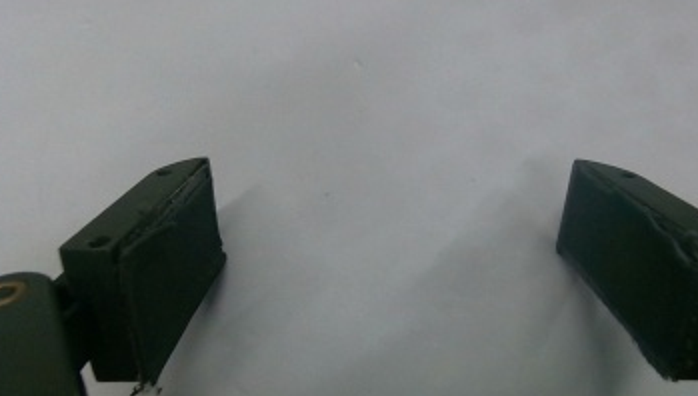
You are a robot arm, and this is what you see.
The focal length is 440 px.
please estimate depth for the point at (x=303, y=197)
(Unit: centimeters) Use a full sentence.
Relative to the camera, the point at (x=303, y=197) sits at a depth of 10.8 cm.

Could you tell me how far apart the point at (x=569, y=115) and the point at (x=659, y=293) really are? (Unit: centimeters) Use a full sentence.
The vector from the point at (x=569, y=115) to the point at (x=659, y=293) has a length of 6.5 cm.

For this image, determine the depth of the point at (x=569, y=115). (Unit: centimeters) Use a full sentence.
Measured from the camera, the point at (x=569, y=115) is 11.6 cm away.

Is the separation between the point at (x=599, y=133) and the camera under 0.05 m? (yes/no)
No.

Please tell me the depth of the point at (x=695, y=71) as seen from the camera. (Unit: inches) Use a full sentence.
The point at (x=695, y=71) has a depth from the camera of 4.8 in.

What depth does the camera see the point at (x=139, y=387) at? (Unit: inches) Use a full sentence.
The distance from the camera to the point at (x=139, y=387) is 3.5 in.

